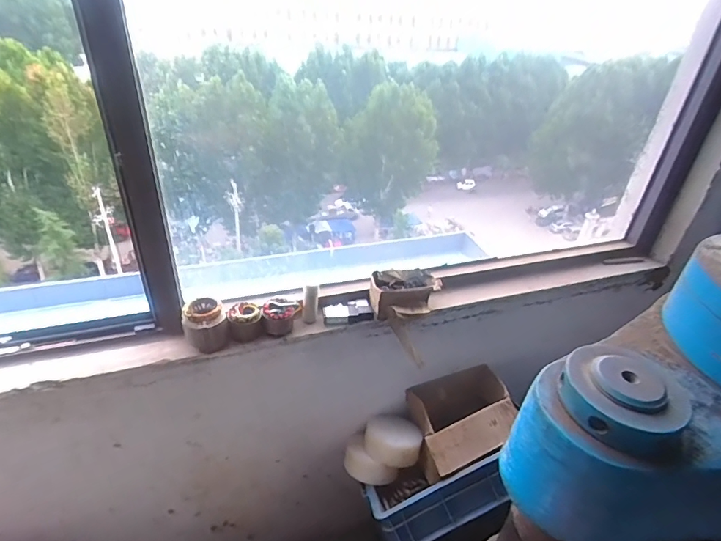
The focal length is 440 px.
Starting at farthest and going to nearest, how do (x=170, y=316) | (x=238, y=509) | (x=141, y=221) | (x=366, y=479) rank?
(x=238, y=509) → (x=366, y=479) → (x=170, y=316) → (x=141, y=221)

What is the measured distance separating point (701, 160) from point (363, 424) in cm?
127.9

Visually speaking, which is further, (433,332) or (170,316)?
(433,332)

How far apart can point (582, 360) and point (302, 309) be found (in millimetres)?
749

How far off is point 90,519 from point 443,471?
86.9 cm

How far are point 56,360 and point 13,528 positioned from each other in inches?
19.65

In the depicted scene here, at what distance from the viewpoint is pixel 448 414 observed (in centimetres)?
120.7

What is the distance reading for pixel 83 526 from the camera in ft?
3.577

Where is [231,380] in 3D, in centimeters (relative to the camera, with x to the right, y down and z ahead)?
(-29.7, 25.1, 101.3)

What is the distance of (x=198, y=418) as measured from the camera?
104.1 cm

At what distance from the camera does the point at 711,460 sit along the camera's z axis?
1.016 feet

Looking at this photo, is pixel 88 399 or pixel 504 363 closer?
pixel 88 399

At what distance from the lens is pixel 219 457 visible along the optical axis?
1.114m

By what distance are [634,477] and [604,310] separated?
1.162 m

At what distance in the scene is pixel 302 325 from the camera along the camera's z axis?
40.03 inches

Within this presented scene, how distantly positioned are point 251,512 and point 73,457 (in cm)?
54.8

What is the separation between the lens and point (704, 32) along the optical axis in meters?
1.163

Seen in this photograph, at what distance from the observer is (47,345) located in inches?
35.02

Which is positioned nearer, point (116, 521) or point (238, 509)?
point (116, 521)

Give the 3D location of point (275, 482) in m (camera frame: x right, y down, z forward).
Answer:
(-0.244, 0.607, 1.263)

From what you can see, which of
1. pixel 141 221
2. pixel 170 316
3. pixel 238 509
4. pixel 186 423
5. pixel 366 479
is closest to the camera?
pixel 141 221

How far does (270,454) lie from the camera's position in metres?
1.191

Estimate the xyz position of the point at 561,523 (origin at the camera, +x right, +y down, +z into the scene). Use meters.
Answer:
(0.153, 0.193, 0.336)
